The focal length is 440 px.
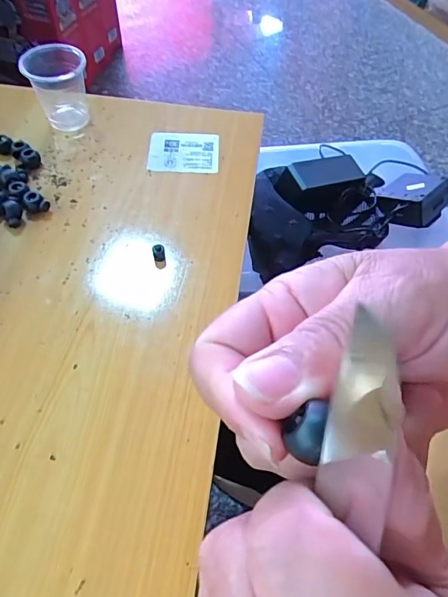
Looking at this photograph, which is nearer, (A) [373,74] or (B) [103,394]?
(B) [103,394]

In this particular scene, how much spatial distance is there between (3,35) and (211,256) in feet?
4.189

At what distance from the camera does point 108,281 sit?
0.309 m

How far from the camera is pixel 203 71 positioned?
1.398 meters

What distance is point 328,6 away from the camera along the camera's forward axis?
5.219 feet

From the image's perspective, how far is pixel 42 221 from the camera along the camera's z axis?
338mm

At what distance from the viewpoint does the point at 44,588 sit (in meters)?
0.213

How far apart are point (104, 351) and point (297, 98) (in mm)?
1198

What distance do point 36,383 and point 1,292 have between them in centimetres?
7.6

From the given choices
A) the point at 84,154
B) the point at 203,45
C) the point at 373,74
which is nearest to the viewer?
the point at 84,154

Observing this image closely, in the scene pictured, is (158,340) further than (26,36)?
No

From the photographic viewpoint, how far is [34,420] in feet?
0.840

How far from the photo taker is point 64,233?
33.1cm

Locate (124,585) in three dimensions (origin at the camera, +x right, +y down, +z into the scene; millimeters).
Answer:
(-48, 138, 214)

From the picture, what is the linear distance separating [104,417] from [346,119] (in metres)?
1.193

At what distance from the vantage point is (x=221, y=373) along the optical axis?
0.411ft

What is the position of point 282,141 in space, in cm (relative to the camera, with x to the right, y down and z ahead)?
(15.5, -41.8, 118.4)

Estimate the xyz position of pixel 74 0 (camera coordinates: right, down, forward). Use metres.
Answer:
(-0.400, -0.798, 1.193)

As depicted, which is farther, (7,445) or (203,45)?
(203,45)

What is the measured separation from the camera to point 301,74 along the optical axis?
53.10 inches

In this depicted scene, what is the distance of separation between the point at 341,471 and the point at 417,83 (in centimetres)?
151.4

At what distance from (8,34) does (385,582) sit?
1.498 m

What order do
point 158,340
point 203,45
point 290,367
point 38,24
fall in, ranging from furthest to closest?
point 203,45 → point 38,24 → point 158,340 → point 290,367
